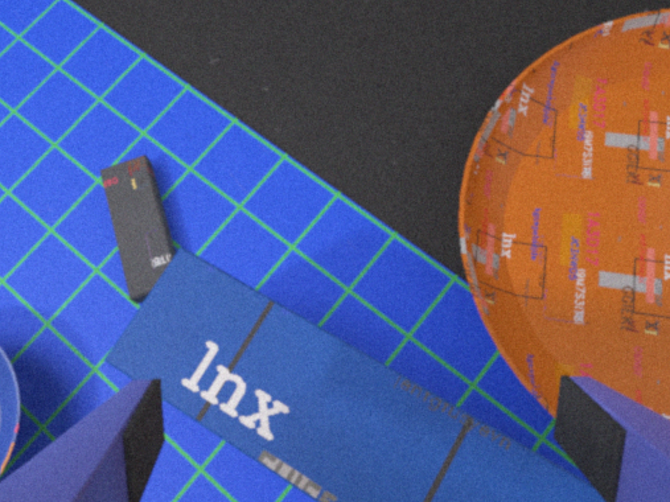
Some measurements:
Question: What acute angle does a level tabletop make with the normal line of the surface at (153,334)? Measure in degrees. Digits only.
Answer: 90

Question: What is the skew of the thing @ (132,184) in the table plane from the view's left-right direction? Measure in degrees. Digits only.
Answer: 71

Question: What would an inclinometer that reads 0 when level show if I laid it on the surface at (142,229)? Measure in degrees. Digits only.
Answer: 0

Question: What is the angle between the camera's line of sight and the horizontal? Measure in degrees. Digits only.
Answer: 71

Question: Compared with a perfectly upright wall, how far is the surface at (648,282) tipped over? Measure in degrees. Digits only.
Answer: 90

